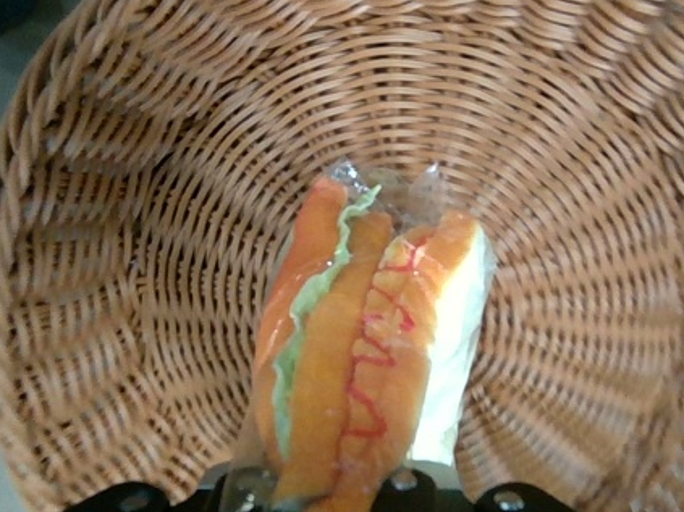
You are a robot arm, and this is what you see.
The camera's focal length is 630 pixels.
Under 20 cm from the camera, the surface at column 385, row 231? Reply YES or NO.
YES
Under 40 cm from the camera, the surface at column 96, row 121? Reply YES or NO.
YES
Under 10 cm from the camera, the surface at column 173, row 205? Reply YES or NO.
NO
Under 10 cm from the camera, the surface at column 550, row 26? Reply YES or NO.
NO
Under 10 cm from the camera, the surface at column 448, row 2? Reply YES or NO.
NO
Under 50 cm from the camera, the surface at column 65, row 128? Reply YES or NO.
YES
